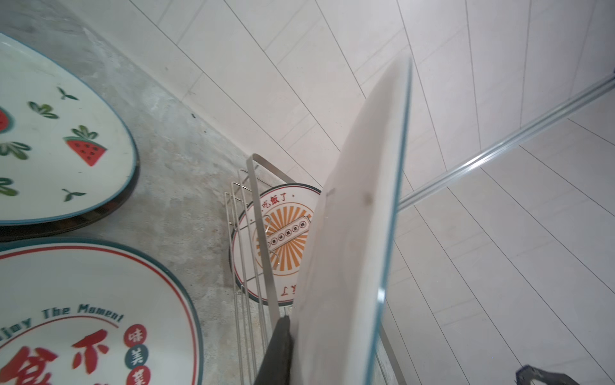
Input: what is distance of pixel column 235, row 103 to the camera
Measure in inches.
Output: 20.7 in.
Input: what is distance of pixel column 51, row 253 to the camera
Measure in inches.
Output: 6.6 in.
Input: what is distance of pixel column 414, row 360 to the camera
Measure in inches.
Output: 26.9 in.
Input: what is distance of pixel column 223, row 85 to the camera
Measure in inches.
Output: 19.4 in.
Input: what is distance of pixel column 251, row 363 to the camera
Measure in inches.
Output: 11.5 in.
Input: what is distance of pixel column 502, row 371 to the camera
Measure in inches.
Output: 22.2 in.
